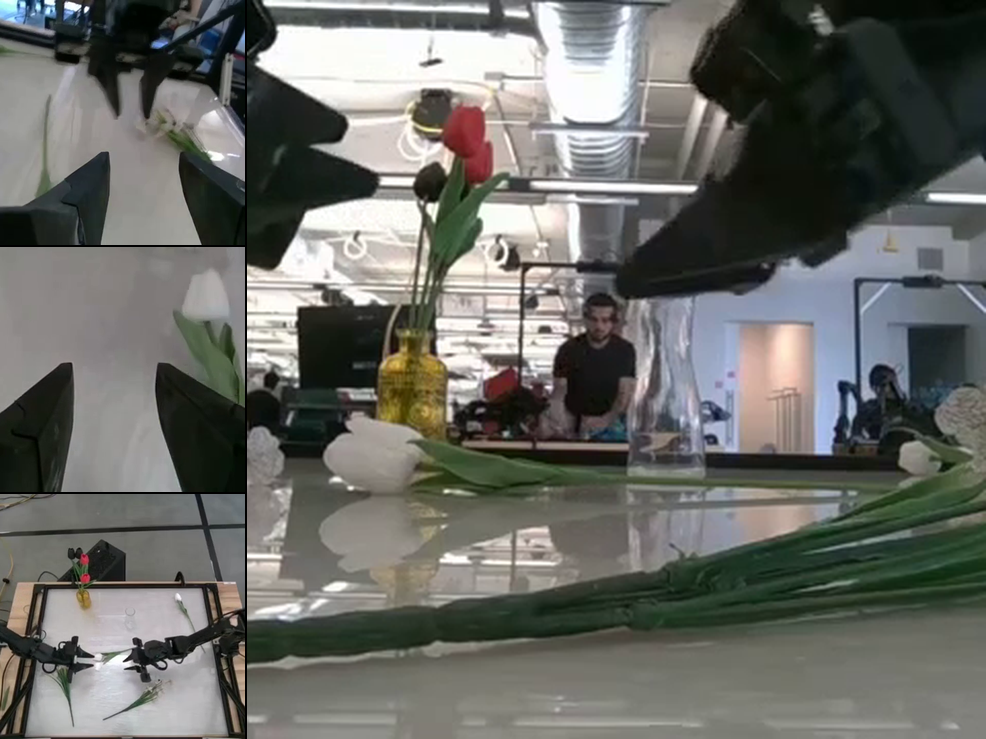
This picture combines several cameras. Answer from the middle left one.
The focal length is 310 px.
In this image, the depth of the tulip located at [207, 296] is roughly 23 cm.
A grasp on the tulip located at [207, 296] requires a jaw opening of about 3 cm.
